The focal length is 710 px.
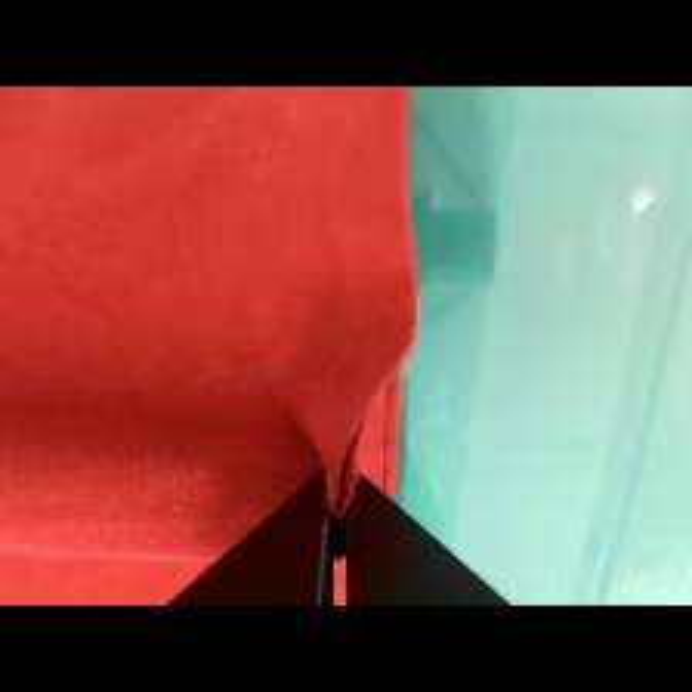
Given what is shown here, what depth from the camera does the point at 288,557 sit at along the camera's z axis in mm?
119

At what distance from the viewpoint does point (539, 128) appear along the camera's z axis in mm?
231

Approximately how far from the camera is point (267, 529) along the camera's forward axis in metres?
0.131

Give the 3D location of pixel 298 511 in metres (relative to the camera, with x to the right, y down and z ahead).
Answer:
(0.000, 0.025, 0.140)

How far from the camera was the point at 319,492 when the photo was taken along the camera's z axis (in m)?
0.151

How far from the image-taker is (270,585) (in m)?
0.109

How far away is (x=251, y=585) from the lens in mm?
109

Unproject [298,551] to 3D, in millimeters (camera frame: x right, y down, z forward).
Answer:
(0, 29, 121)

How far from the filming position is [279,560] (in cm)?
11.7

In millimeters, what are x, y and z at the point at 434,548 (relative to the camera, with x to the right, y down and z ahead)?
(24, 29, 126)

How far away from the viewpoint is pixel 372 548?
0.129 meters

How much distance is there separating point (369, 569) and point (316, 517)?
0.052 ft

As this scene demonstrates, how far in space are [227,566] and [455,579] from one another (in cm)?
3.7

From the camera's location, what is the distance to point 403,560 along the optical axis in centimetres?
12.0
